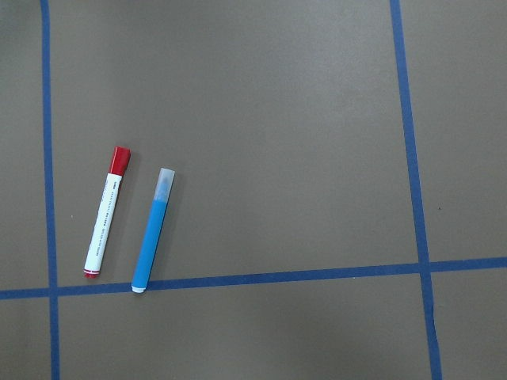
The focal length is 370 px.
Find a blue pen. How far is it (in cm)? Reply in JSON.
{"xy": [141, 275], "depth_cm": 38.2}
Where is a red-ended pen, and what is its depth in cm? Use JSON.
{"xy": [120, 158], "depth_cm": 39.7}
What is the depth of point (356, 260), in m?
0.37
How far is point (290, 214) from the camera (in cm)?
38.3
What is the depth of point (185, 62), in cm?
41.1
